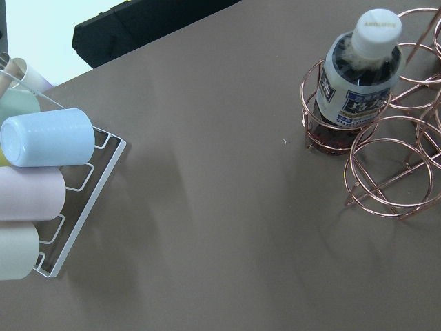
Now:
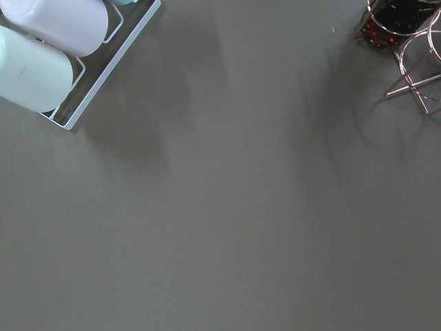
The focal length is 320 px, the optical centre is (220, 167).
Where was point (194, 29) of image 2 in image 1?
[156, 162]
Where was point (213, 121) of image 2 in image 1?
[180, 253]
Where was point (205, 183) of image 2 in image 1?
[178, 320]
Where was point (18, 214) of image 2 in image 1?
out of view
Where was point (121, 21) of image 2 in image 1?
[92, 168]
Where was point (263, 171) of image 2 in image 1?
[233, 302]
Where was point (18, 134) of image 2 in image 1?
[15, 285]
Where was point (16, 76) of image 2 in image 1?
out of view
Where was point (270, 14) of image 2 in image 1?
[223, 137]
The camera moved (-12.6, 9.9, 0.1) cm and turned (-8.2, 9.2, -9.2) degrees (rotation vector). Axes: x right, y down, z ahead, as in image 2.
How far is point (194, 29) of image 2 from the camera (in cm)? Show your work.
Match in image 1: (156, 162)
Lens distortion: small
Without the rotation = (156, 162) rotated by (8.2, -9.2, 9.2) degrees = (105, 99)
Parallax in x = 105 - 194 = -89 px
Pixels from centre = 105 - 220 = -115 px
Depth = (focal length * move right - pixels from centre * move ahead) / parallax = (320 * (-12.6) - (-115) * 0.1) / (-89) = (-4032 - (-11.5)) / (-89) = -4020.5 / (-89) = 45.2 cm
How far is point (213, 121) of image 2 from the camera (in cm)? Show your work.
Match in image 1: (180, 253)
Lens distortion: small
Without the rotation = (180, 253) rotated by (8.2, -9.2, 9.2) degrees = (118, 196)
Parallax in x = 118 - 213 = -95 px
Pixels from centre = 118 - 220 = -102 px
Depth = (focal length * move right - pixels from centre * move ahead) / parallax = (320 * (-12.6) - (-102) * 0.1) / (-95) = (-4032 - (-10.2)) / (-95) = -4021.8 / (-95) = 42.3 cm
